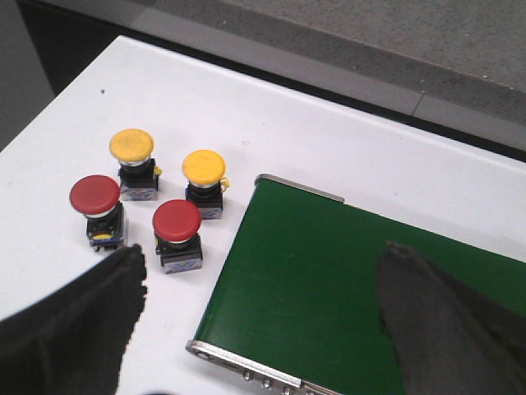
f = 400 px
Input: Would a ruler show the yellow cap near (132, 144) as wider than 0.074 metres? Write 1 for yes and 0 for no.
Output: 0
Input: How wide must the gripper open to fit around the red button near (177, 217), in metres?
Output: 0.037 metres
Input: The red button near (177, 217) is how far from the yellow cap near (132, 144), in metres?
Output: 0.088 metres
